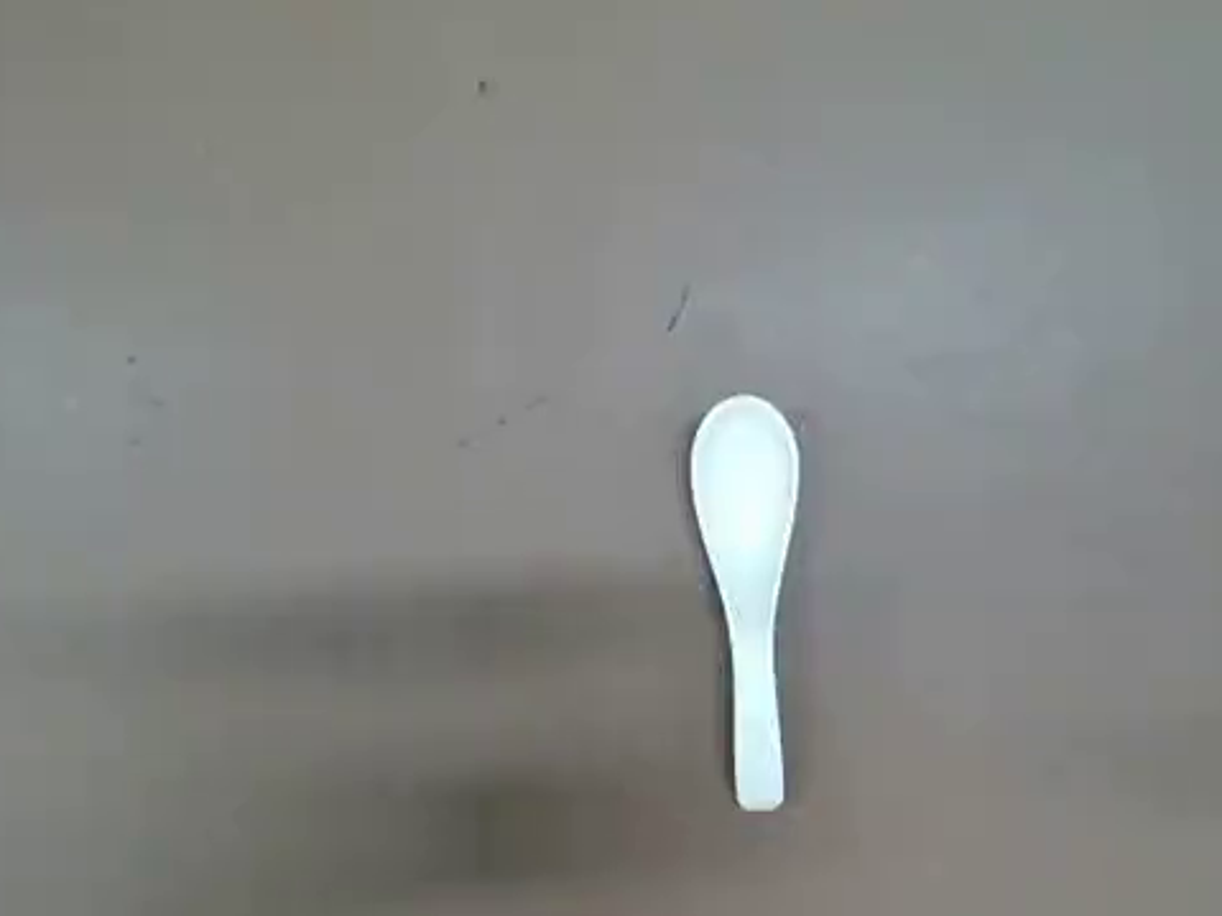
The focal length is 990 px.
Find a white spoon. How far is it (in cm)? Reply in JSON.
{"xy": [746, 463], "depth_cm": 33.4}
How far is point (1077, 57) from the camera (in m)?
0.32
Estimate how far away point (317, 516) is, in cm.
34.9
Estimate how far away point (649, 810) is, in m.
0.36
